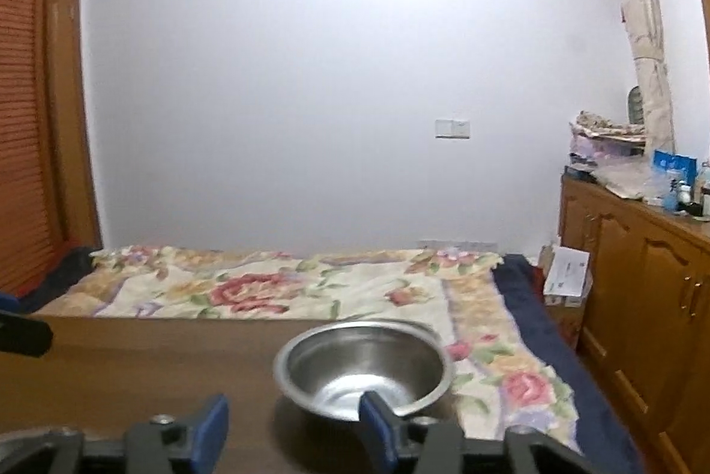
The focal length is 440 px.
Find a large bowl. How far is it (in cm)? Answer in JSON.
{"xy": [324, 368], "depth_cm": 33.4}
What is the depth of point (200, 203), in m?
2.199
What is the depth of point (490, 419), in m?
0.660
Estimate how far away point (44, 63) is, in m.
1.124
